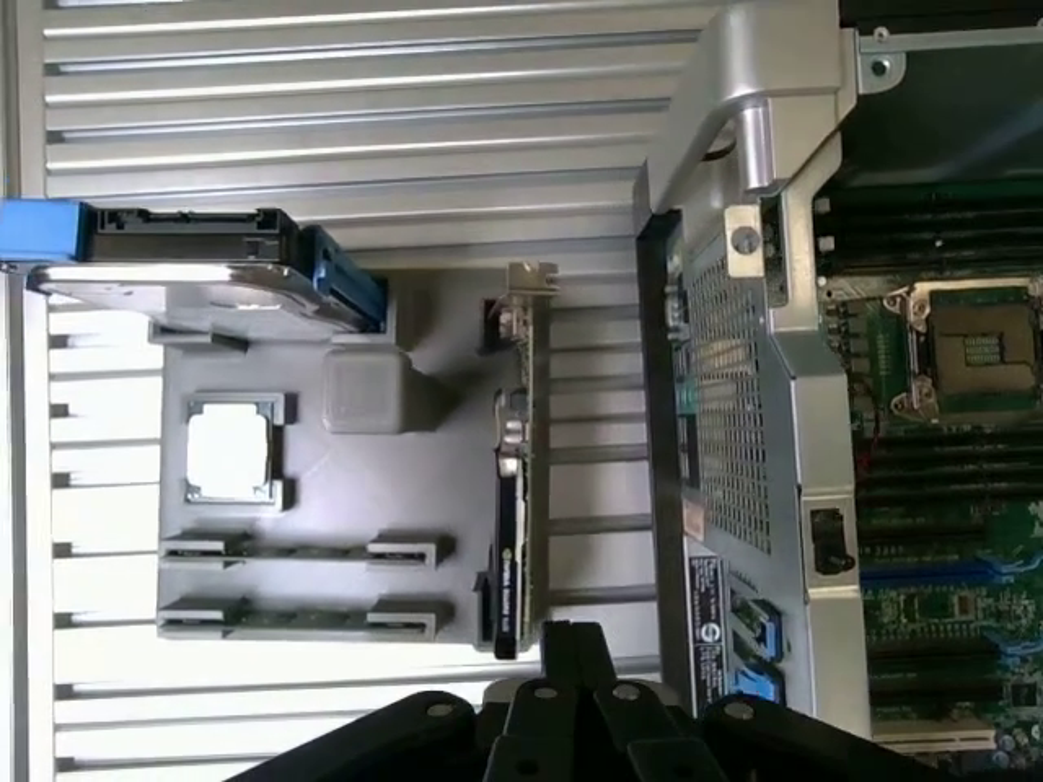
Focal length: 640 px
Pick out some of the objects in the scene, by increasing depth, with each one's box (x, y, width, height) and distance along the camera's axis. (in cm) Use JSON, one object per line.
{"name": "silver computer case", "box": [636, 0, 233, 735], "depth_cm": 20.6}
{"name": "green motherboard", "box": [816, 182, 227, 585], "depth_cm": 34.4}
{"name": "silver CPU chip", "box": [186, 399, 98, 108], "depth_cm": 34.4}

